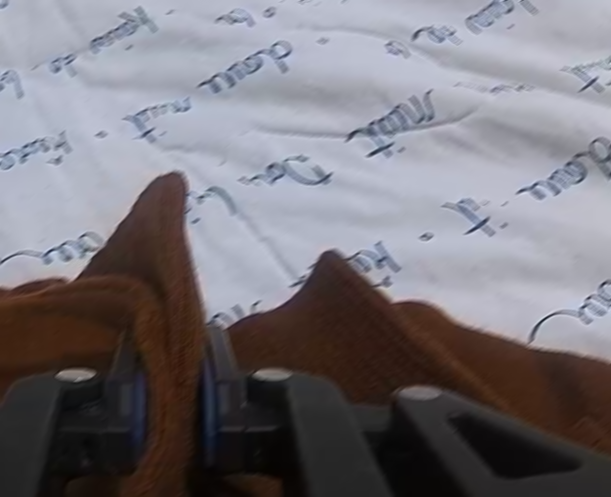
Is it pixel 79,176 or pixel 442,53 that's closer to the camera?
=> Pixel 79,176
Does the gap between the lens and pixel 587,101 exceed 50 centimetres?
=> No
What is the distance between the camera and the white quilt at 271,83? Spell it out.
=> Thirty-three centimetres
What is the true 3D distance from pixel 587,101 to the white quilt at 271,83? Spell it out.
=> Sixteen centimetres
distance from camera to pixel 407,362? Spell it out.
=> Twenty-two centimetres
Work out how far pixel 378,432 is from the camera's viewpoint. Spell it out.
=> Ten centimetres
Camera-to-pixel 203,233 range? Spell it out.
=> Twenty-nine centimetres
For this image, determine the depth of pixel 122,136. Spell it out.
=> Thirty-three centimetres
